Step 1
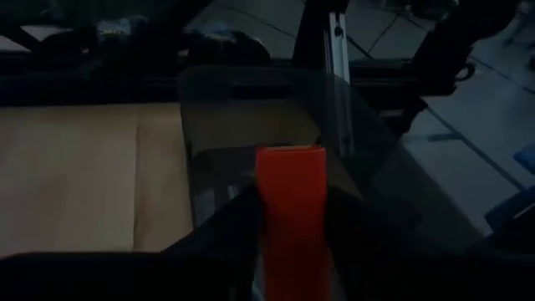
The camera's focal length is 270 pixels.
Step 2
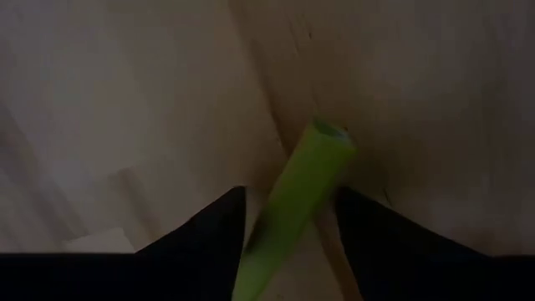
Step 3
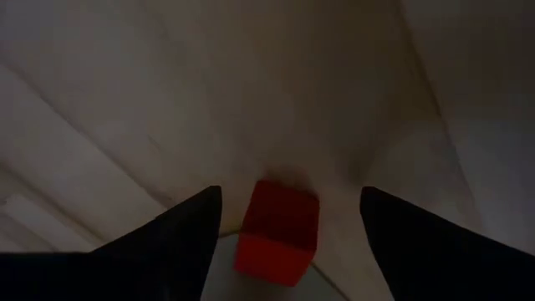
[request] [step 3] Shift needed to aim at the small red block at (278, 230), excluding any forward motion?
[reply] left: 0.6 centimeters, down: 0.9 centimeters
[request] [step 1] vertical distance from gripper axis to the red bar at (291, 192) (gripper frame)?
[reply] up: 1.1 centimeters
